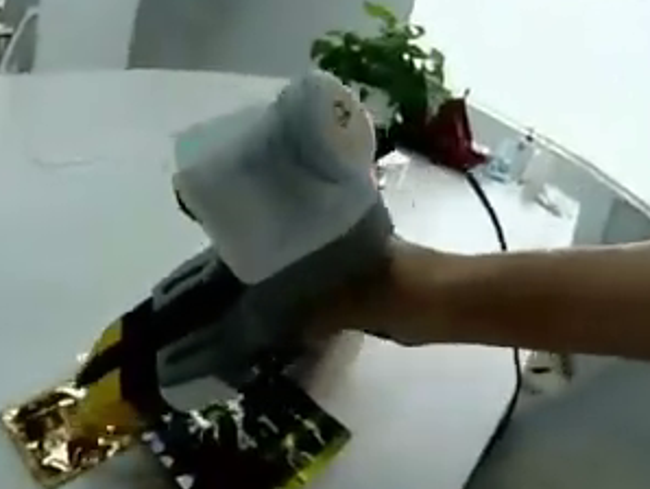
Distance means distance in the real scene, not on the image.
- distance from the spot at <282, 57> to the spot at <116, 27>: 1.13 metres
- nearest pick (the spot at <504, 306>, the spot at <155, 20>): The spot at <504, 306>
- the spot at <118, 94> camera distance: 0.89 metres
